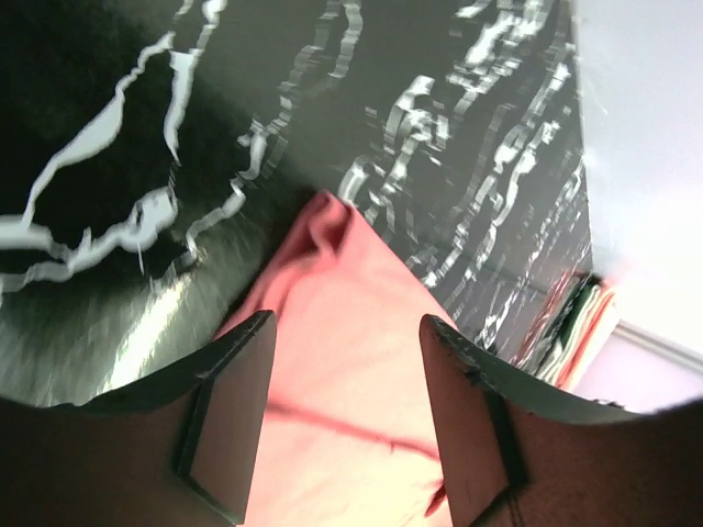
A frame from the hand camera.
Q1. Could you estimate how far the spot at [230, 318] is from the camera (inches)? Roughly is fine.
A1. ~7 in

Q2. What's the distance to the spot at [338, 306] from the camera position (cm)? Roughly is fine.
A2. ~21 cm

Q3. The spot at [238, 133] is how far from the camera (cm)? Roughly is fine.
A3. ~14 cm

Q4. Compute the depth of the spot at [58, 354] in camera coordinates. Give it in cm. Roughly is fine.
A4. ~13 cm

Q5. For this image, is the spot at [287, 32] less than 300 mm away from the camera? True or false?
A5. True

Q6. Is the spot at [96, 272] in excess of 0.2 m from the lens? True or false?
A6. False

